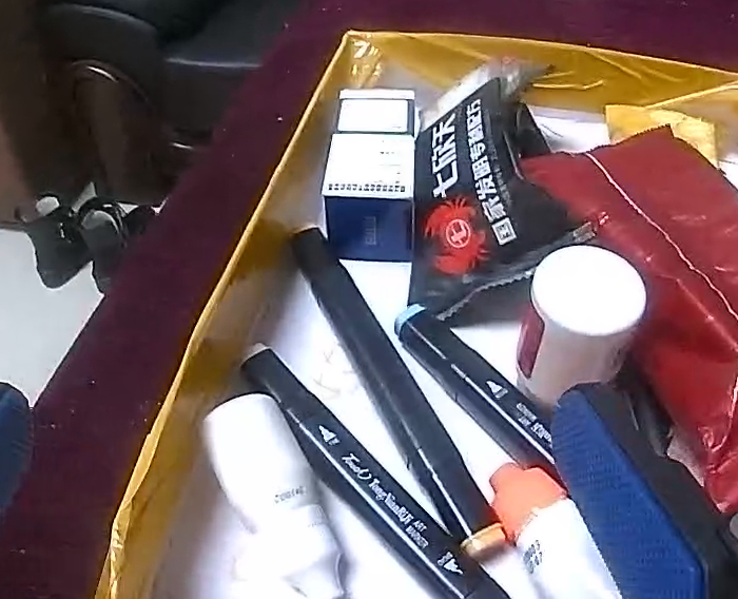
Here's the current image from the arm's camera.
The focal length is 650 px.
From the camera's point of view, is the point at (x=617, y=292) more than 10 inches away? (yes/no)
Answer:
no
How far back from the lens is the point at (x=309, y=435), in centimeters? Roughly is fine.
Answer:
20 centimeters
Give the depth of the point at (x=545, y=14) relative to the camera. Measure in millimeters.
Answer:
402 millimeters
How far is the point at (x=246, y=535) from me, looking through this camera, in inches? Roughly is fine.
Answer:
7 inches
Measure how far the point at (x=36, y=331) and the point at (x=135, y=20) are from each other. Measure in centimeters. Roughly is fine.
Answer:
64 centimeters
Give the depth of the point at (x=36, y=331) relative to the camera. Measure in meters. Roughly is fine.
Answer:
1.16 meters
